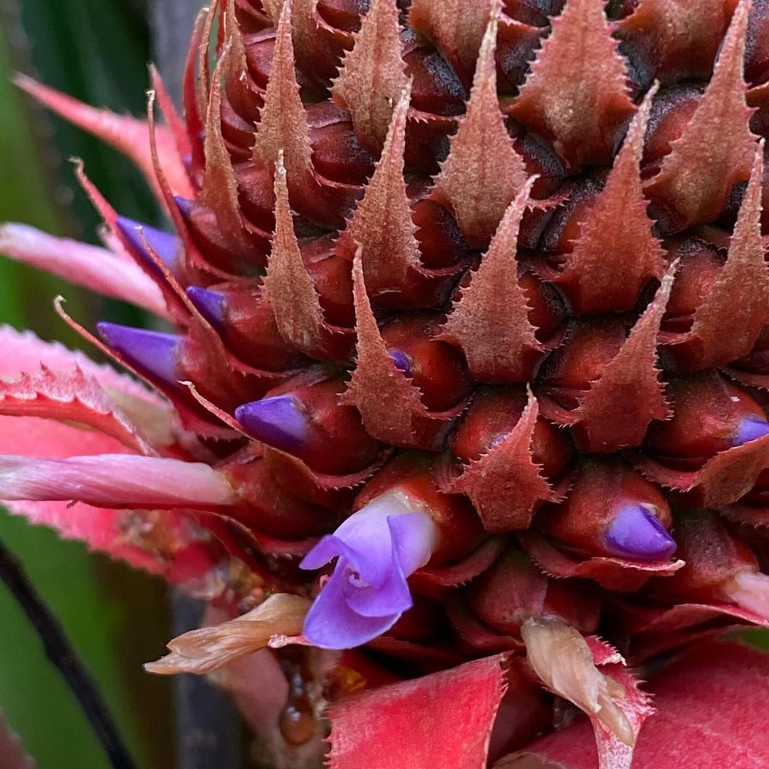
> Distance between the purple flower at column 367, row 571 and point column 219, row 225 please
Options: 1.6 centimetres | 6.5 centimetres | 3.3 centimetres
6.5 centimetres
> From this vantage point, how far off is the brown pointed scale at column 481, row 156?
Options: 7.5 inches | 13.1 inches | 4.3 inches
7.5 inches
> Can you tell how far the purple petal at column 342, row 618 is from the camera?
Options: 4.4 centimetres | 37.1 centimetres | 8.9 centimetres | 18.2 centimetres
18.2 centimetres
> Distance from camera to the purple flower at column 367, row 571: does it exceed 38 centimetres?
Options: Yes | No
No
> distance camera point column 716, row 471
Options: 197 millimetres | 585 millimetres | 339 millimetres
197 millimetres
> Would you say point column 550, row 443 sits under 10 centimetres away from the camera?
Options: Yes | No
No
